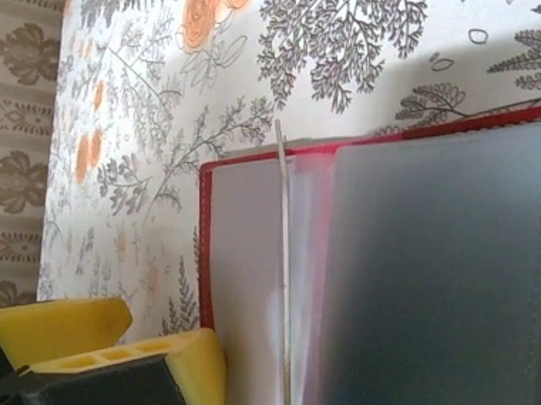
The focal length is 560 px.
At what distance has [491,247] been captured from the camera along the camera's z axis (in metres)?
0.10

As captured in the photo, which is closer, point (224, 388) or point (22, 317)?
point (224, 388)

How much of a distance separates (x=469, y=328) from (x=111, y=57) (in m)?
0.34

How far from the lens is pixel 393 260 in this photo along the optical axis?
0.379ft

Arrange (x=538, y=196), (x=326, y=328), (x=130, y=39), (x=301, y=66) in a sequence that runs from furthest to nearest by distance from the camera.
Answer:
(x=130, y=39) > (x=301, y=66) > (x=326, y=328) > (x=538, y=196)

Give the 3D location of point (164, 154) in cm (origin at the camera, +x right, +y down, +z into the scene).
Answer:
(-5.2, -2.3, 27.5)

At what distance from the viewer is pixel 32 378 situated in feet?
0.47

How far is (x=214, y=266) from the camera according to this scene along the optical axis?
0.612 feet

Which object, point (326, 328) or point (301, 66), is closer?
point (326, 328)

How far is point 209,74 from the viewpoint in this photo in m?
0.24

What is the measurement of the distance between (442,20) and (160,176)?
17.9 centimetres

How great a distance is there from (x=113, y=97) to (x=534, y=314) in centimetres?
32.6

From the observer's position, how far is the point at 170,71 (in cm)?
28.0

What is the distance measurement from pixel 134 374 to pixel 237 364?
0.04 metres

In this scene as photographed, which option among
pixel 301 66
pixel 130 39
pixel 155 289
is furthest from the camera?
pixel 130 39

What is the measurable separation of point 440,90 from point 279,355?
3.20 inches

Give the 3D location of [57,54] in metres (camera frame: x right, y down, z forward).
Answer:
(-0.240, -0.166, 0.635)

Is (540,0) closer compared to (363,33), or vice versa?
(540,0)

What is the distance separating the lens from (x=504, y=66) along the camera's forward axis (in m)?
0.11

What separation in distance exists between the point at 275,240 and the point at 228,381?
0.195 feet

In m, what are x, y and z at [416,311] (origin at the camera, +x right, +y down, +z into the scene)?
(0.029, 0.022, 0.110)

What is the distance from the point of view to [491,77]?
0.375 ft

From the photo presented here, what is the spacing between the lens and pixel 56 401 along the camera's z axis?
0.445 feet
